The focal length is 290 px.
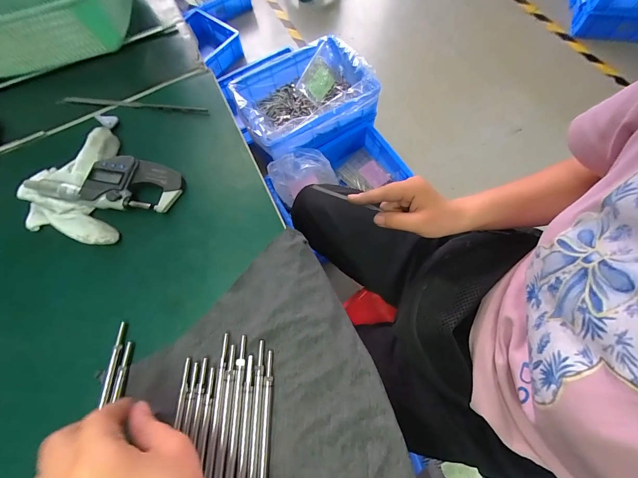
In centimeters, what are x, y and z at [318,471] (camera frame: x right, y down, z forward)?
(0.0, 17.2, 21.5)

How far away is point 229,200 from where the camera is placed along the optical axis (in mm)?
303

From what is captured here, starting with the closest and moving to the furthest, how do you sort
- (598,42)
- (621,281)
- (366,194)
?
1. (621,281)
2. (366,194)
3. (598,42)

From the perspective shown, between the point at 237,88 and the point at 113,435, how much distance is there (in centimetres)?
93.1

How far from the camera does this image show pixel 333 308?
0.266m

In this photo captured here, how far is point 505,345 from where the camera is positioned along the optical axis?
0.297 meters

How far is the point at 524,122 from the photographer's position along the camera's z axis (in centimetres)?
130.6

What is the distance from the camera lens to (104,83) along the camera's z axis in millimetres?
393

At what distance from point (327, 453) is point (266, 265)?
0.521 feet

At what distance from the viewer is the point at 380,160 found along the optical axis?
3.146ft

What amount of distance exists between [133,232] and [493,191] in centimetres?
40.6

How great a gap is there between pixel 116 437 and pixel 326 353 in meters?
0.147

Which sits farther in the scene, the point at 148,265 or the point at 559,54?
the point at 559,54

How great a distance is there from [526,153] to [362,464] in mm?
1618

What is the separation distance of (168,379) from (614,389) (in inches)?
12.24

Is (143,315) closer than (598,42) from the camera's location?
Yes

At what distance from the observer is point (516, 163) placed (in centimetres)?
141.7

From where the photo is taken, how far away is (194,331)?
0.261 meters

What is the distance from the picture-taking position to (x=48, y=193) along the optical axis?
0.973 ft

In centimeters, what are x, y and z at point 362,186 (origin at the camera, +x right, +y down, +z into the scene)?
(14.7, -17.7, 97.2)

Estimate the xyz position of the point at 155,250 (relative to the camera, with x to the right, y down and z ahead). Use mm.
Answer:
(-160, 11, 283)

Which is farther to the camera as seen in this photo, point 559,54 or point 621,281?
point 559,54

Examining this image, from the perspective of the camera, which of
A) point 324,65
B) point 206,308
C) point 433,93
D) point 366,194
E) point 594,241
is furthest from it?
point 433,93
